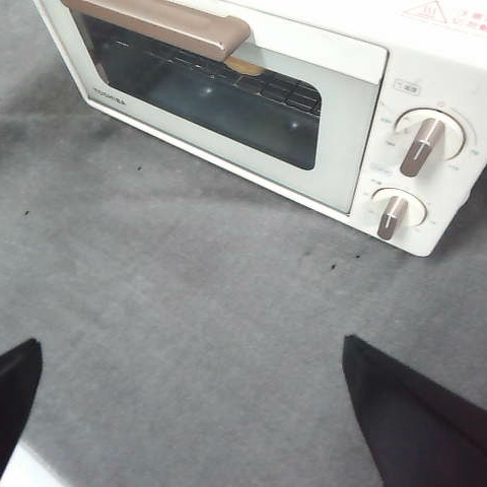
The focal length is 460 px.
how much further does the gripper need to advance to be level with the handle located at <211, 36>
Tell me briefly.
Answer:
Looks like 18.4 cm.
Would lining up on the handle located at <211, 36> mean heading right?
Answer:
Yes.
